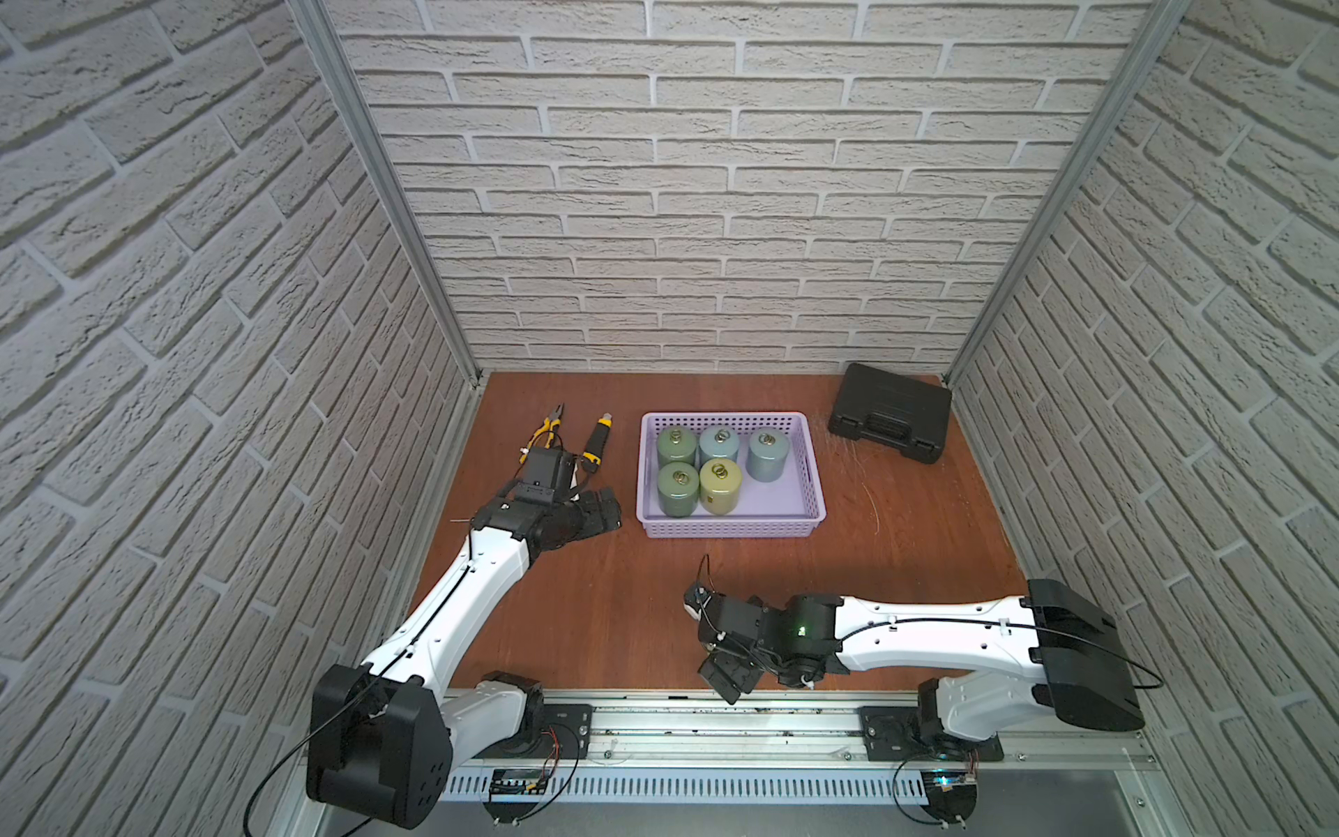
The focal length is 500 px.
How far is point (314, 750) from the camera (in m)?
0.402
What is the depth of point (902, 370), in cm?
125.2
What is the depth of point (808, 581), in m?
0.908
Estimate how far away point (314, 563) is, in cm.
74.6
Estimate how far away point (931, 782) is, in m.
0.728
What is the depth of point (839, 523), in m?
0.987
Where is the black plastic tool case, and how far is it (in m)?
(911, 414), 1.086 m
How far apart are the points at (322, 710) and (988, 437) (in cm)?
123.0
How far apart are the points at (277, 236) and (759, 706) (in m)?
0.955
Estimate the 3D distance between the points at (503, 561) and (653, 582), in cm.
42.6
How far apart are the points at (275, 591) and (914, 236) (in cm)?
119.9
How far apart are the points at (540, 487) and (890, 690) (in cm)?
63.9
